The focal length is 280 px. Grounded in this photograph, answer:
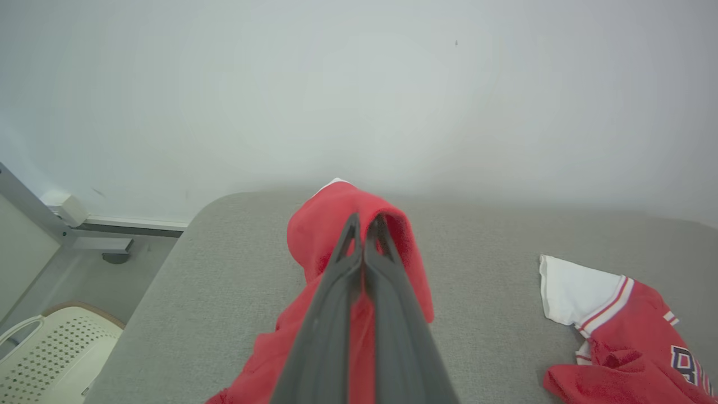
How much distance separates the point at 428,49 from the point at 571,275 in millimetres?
443

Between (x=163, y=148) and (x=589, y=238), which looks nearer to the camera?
(x=589, y=238)

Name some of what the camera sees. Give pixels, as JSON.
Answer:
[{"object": "white perforated basket", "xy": [55, 348]}]

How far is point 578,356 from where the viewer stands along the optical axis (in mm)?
338

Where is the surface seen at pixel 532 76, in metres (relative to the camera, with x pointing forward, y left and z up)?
(0.491, -0.318, 0.256)

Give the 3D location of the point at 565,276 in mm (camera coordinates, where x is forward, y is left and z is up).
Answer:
(422, -326, -99)

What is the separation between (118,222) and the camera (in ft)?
2.51

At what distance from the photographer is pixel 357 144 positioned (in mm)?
597

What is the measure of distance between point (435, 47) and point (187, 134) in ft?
1.75

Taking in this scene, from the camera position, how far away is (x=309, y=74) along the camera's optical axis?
50.0 cm

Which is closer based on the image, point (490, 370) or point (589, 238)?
point (490, 370)

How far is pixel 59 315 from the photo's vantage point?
1.817 ft

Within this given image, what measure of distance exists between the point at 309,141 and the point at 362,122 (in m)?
0.12

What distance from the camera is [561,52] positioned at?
1.512ft

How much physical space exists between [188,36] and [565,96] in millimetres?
701

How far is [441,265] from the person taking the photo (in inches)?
16.89

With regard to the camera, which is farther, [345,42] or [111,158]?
[111,158]

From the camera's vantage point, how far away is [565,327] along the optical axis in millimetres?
364
